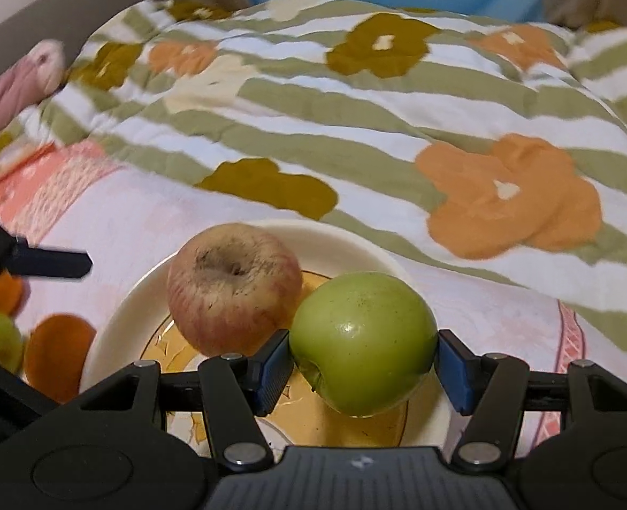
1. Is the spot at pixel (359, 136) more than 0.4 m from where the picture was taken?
Yes
